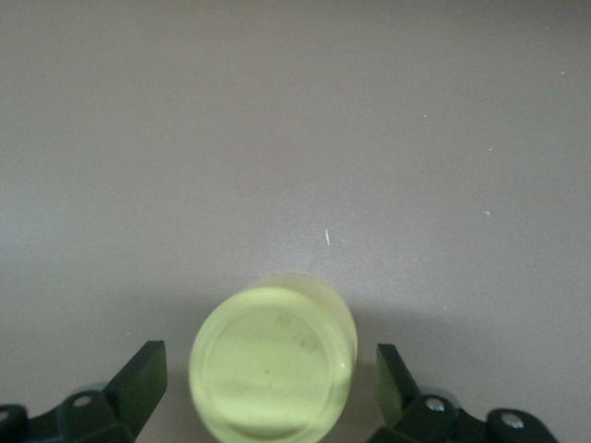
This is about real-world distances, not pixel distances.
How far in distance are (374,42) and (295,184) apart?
0.110 metres

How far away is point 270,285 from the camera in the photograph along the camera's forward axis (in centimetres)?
12.8

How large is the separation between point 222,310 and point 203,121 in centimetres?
14.8

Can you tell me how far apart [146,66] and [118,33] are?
3.6 centimetres

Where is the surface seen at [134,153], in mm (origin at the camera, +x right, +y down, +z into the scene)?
(-105, -45, 229)

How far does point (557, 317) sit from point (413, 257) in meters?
0.083

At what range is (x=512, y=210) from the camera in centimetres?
20.6

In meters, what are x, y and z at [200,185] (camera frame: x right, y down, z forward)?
(-0.060, -0.024, 0.221)

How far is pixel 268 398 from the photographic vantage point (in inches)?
4.55

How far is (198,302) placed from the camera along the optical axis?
0.207 metres

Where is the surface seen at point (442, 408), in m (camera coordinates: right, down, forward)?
(0.042, 0.054, 0.102)

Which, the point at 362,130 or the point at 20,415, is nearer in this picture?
the point at 20,415

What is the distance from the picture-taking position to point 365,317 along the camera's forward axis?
0.654 ft

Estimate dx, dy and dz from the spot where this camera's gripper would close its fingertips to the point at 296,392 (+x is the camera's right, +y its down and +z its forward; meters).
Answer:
(0.010, -0.005, -0.049)

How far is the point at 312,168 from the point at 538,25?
0.576 feet

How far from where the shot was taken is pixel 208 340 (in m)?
0.122

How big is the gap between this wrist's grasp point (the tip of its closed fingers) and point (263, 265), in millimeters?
58

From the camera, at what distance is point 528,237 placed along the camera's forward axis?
7.98 inches

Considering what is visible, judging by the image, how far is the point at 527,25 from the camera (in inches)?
9.07

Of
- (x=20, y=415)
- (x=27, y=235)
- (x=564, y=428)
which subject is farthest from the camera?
(x=27, y=235)

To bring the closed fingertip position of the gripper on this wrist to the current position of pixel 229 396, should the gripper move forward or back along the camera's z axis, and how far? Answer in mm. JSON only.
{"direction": "back", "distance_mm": 47}

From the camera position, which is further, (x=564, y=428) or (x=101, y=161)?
(x=101, y=161)

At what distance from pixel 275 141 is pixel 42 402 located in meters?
0.203

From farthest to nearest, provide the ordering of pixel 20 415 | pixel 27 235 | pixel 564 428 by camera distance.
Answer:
pixel 27 235
pixel 564 428
pixel 20 415

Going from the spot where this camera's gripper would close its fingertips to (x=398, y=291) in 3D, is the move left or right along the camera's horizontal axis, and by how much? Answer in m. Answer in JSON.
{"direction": "right", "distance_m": 0.067}

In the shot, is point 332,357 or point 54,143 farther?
point 54,143

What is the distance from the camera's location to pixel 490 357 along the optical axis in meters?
0.191
